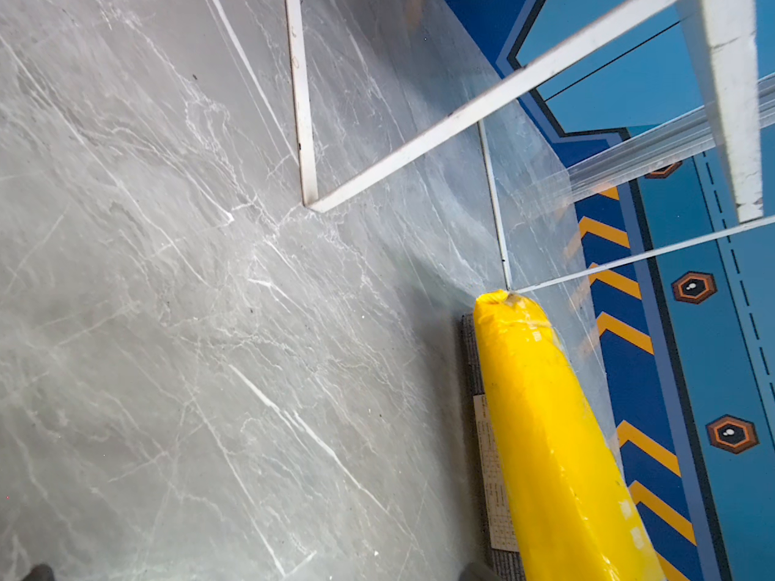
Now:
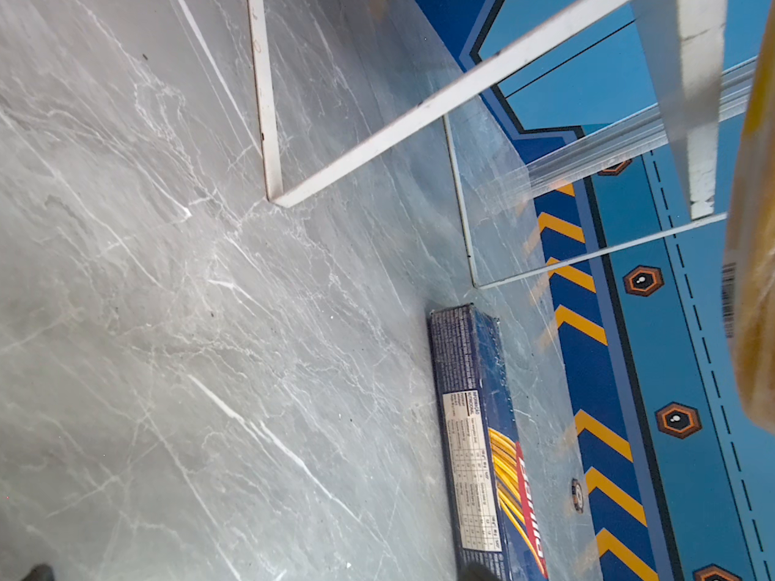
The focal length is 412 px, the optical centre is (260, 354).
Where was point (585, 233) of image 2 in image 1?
[630, 238]
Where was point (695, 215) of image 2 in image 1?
[743, 218]
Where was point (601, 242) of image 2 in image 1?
[647, 246]
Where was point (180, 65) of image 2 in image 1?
[226, 83]
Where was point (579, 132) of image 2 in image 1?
[624, 134]
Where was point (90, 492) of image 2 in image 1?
[144, 463]
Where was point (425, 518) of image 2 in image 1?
[453, 516]
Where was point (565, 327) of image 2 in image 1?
[607, 334]
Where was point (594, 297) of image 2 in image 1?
[639, 304]
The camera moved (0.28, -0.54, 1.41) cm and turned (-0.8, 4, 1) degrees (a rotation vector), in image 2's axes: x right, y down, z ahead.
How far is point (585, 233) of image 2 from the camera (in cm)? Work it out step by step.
Match in image 1: (630, 238)
Lens distortion: small
Corrected for the turn = (630, 238) rotated by (0.8, -4, -1) degrees = (580, 233)
Parallax in x = 580 - 585 = -5 px, too small to triangulate
Estimated depth ≈ 68.5 cm
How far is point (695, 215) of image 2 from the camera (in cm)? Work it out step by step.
Match in image 1: (743, 218)
Lens distortion: small, but non-square pixels can throw off triangulation
Estimated depth ≈ 28.9 cm
